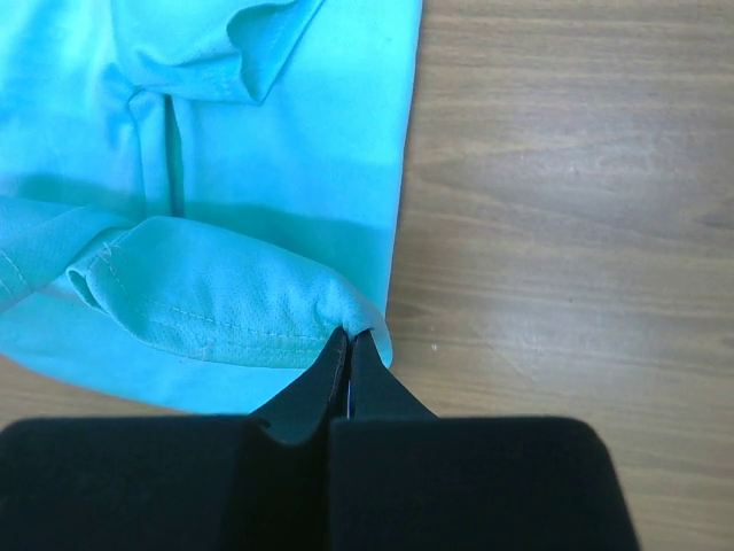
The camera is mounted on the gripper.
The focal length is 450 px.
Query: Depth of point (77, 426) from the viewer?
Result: approx. 3.4 cm
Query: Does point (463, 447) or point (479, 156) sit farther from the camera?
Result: point (479, 156)
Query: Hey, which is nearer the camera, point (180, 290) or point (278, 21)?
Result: point (180, 290)
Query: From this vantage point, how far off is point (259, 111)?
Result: approx. 21.7 cm
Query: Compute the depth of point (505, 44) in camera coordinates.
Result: approx. 19.8 cm
